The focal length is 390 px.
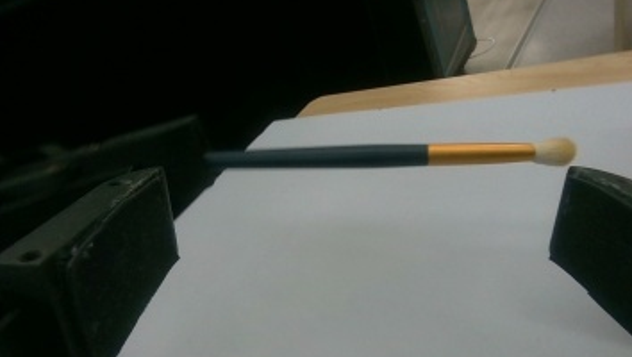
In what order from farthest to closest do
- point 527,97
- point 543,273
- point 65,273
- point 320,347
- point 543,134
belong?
point 527,97 → point 543,134 → point 320,347 → point 543,273 → point 65,273

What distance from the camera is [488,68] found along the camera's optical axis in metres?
1.918

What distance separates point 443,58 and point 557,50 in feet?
1.877

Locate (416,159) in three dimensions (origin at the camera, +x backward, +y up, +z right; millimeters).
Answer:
(-128, 6, 34)

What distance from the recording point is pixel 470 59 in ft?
6.836

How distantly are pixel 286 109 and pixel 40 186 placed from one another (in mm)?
1478

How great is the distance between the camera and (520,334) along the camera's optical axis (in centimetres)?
21.0

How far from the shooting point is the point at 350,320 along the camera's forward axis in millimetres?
271

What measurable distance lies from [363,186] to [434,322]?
0.173 meters

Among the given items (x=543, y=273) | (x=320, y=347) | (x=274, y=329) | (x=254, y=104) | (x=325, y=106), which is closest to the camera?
(x=543, y=273)

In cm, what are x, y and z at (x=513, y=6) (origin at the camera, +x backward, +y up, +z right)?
(-238.1, 107.5, 123.2)

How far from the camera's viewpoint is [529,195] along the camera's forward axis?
11.22 inches

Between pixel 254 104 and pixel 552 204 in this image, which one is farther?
pixel 254 104

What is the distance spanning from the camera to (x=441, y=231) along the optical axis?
29.8cm

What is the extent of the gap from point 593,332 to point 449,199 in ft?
0.480

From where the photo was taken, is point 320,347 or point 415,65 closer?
point 320,347

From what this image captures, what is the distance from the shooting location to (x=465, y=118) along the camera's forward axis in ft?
1.322

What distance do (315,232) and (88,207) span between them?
300 mm

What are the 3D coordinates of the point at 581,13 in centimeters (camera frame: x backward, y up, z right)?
(-192.3, 84.3, 135.1)

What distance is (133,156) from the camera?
4.73 inches

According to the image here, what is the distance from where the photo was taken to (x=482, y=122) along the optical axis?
383mm

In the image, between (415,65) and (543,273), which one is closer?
(543,273)

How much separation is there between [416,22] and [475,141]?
1204 mm
